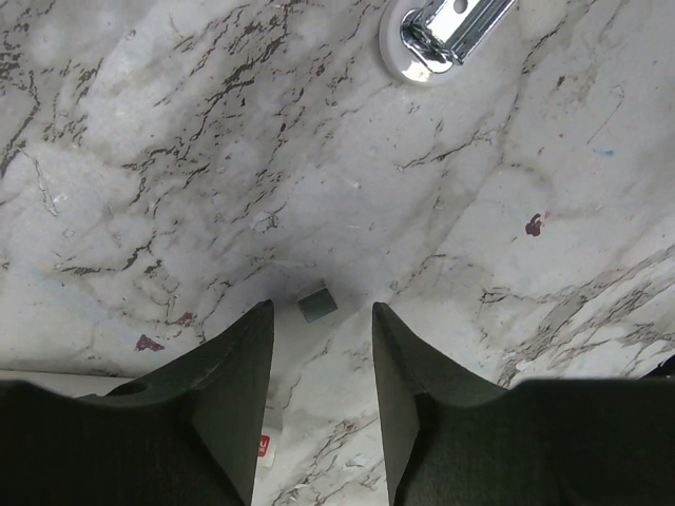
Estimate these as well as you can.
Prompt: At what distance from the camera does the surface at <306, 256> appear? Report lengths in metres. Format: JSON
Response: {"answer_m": 0.146}

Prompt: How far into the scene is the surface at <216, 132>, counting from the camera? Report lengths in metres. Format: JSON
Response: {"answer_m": 0.120}

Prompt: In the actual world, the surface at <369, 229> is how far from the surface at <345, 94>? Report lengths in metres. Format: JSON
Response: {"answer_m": 0.046}

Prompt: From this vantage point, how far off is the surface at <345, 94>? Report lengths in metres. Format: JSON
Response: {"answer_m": 0.123}

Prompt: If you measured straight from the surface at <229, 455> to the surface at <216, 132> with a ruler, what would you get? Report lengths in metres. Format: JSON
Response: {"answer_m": 0.086}

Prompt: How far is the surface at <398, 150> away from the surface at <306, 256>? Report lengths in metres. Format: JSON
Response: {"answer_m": 0.048}

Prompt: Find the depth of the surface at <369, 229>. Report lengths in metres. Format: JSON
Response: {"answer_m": 0.146}

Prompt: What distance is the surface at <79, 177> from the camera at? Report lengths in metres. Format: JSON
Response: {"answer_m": 0.117}

